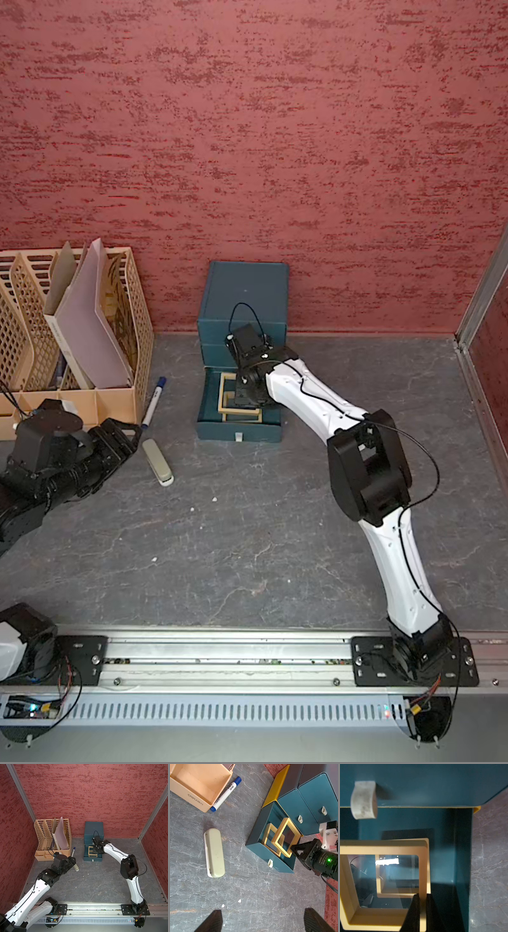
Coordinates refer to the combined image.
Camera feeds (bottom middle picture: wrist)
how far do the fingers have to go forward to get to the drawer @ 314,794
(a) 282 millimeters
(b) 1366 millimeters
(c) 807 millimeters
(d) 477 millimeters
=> a
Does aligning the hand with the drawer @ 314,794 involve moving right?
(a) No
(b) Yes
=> b
